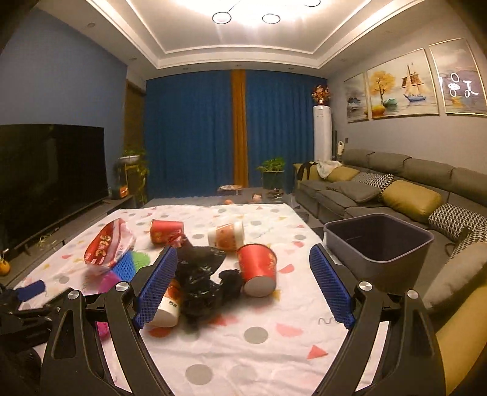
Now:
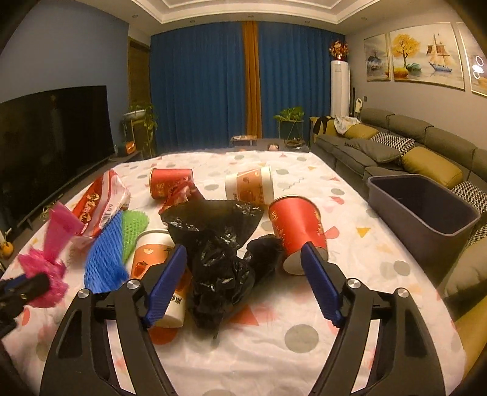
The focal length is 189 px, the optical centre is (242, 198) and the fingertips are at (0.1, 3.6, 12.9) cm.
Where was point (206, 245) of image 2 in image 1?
[192, 271]
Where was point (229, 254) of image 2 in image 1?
[206, 277]
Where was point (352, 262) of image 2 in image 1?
[299, 289]
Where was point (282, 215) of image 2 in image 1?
[244, 257]
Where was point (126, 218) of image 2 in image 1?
[134, 257]
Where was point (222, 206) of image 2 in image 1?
[202, 250]
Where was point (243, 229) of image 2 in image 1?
[214, 263]
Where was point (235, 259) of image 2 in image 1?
[209, 281]
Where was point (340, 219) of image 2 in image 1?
[296, 259]
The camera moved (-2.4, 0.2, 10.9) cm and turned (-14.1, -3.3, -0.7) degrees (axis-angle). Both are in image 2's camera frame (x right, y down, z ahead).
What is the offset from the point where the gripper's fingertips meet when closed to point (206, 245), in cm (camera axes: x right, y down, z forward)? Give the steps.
In image 1: (192, 271)
Lens distortion: too large to triangulate
Depth by eye ≈ 14.0 cm
Right of the camera = (x - centre x) · depth / focal length = (206 - 242) · 14.0 / 189 = -2.7 cm
Down from the camera = (y - centre y) · depth / focal length = (245 - 198) · 14.0 / 189 = 3.5 cm
Offset = (right, down, depth) - fingertips = (-2.7, 3.5, 14.0) - (0.1, 3.6, 12.9) = (-2.8, -0.1, 1.1) cm
Is that point where the fingertips would close? maybe
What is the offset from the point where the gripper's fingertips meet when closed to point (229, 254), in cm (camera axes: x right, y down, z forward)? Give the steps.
In image 1: (206, 277)
Lens distortion: too large to triangulate
Depth by eye ≈ 13.7 cm
Right of the camera ≈ -1.0 cm
Down from the camera ≈ 4.2 cm
Offset = (right, down, depth) - fingertips = (-1.0, 4.2, 13.7) - (0.1, 3.6, 12.9) = (-1.1, 0.6, 0.8) cm
Is that point where the fingertips would close? maybe
